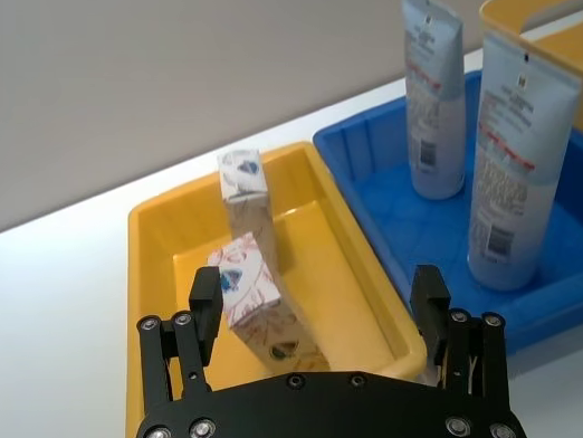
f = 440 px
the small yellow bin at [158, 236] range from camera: 0.446 m
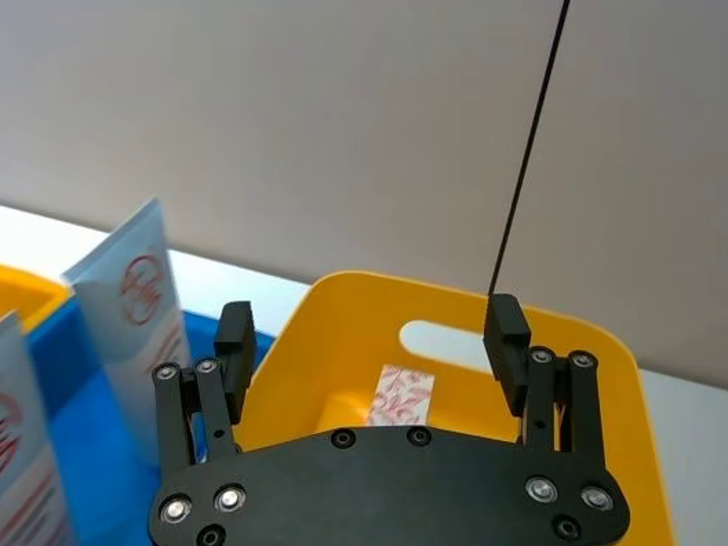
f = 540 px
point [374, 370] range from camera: 0.389 m
